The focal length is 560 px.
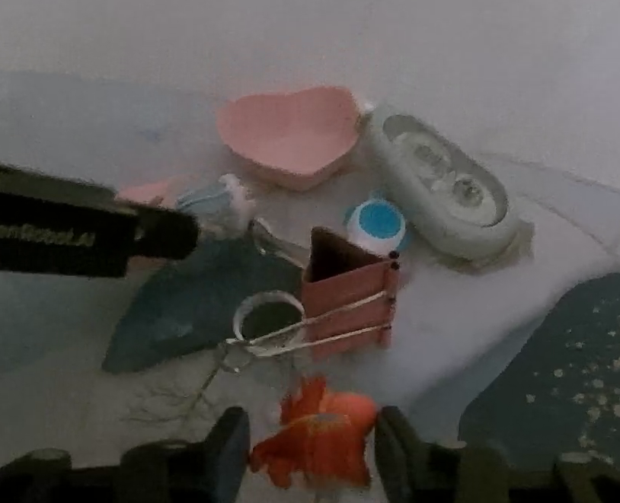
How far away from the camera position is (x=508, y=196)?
8.67 inches

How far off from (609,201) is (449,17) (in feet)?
0.603

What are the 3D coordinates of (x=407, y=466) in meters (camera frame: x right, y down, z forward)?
(0.017, 0.038, 0.095)

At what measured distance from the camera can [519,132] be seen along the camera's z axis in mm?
279

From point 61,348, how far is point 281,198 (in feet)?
0.347

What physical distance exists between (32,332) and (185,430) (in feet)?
0.260

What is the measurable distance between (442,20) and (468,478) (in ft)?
1.126

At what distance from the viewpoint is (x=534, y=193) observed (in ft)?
0.811

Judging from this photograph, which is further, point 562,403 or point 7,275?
point 7,275

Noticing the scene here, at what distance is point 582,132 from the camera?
0.280 m

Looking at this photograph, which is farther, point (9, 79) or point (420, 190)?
point (9, 79)

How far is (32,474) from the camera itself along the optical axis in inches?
3.07

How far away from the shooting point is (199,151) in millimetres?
275

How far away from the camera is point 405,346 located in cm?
20.0

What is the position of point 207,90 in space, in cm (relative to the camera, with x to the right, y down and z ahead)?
(-5.7, -9.1, 31.2)

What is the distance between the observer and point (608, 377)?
0.598 ft

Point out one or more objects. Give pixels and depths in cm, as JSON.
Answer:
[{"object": "red binder clip", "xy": [349, 305], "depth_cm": 17.6}]

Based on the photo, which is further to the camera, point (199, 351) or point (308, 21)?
point (308, 21)
